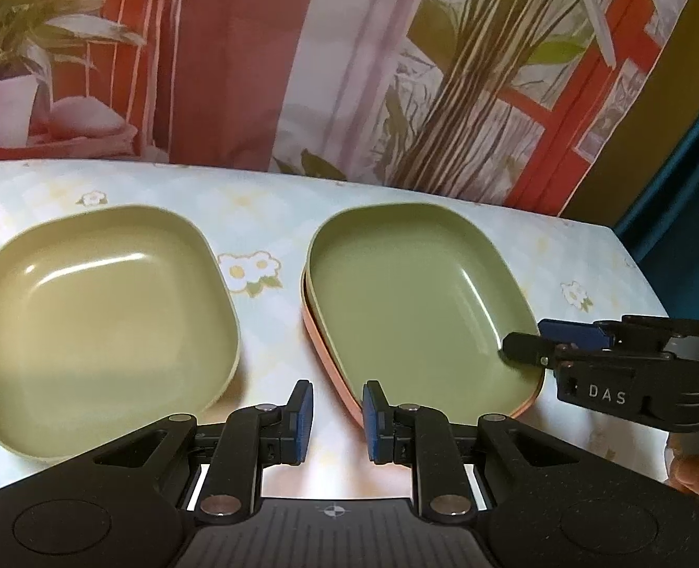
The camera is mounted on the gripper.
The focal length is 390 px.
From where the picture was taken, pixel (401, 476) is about 17.2 cm away.
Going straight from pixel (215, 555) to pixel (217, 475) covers 2.2 cm.
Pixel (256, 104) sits 31.5 cm from the camera.
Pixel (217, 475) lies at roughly 6.6 cm from the camera.
